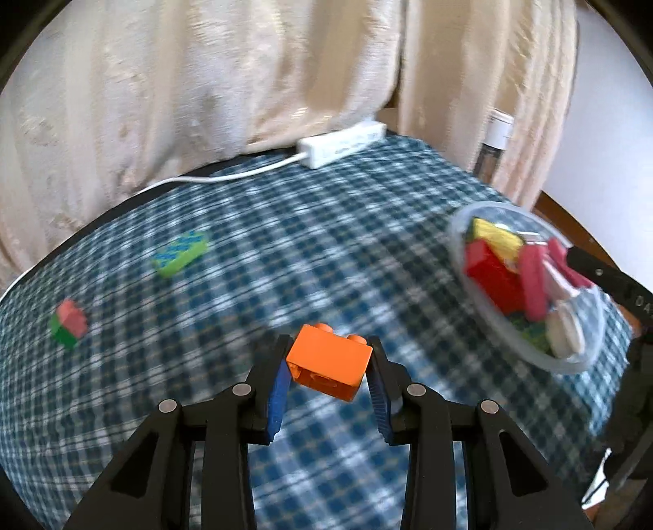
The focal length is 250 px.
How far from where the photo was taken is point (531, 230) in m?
0.27

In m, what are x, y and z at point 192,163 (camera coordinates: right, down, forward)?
(-0.224, -0.187, 0.343)

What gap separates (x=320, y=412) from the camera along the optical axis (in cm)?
15.0

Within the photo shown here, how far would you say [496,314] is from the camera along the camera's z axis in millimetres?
156

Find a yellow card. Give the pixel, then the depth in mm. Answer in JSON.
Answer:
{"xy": [496, 237], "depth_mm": 210}

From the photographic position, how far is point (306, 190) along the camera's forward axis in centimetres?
31.5

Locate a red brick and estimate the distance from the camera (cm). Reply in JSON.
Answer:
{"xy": [492, 277], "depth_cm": 16.8}

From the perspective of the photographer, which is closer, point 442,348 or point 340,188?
point 442,348

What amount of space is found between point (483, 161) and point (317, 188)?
53.3 cm

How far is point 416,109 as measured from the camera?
1.524ft

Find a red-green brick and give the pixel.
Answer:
(69,322)

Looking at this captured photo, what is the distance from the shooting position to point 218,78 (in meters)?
0.22

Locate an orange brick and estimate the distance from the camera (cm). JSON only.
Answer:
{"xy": [329, 361], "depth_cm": 9.7}

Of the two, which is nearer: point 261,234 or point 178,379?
point 178,379

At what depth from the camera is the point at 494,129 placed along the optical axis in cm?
43.4

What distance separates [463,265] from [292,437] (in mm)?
183

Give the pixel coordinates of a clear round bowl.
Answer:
(482,310)

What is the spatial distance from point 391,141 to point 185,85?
1.196ft

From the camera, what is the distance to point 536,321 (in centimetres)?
15.7

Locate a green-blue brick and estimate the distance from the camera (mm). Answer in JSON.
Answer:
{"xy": [182, 253], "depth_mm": 222}

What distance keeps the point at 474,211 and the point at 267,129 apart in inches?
13.09

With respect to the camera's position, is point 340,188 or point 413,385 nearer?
point 413,385

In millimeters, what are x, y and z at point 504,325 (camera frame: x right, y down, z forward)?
(131, 36, 151)
